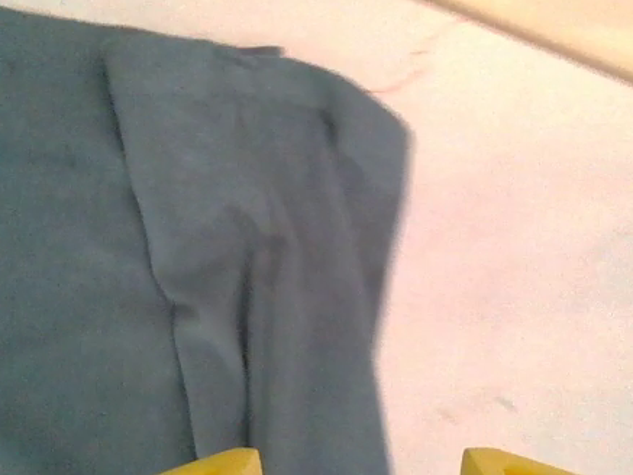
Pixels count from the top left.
<question>If I'm looking through this camera, how far away is the spot at (x=458, y=362) (cm)?</question>
<answer>Looking through the camera, the spot at (x=458, y=362) is about 28.4 centimeters away.</answer>
<question>Determine whether the spot at (x=420, y=19) or the spot at (x=106, y=349) is closer to the camera.</question>
<answer>Looking at the spot at (x=420, y=19) and the spot at (x=106, y=349), what sits nearer the lens is the spot at (x=106, y=349).</answer>
<question>Does the spot at (x=152, y=23) lie beyond 11 centimeters of the camera? True or false?</question>
<answer>True.</answer>
